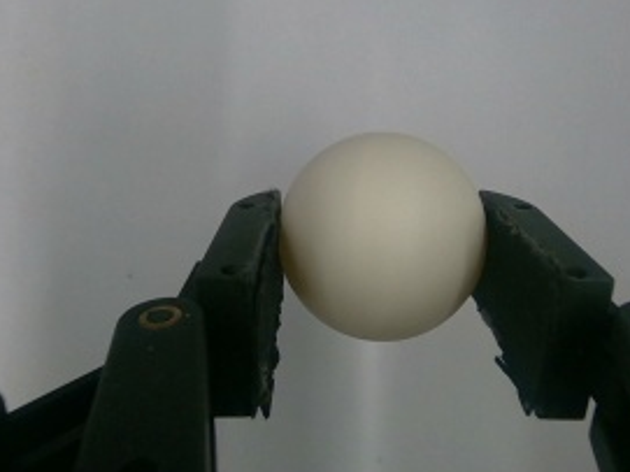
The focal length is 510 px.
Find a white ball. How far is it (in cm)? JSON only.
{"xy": [380, 217], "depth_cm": 7.6}
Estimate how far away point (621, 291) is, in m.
0.172
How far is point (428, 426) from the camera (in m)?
0.171
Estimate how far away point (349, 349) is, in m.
0.174
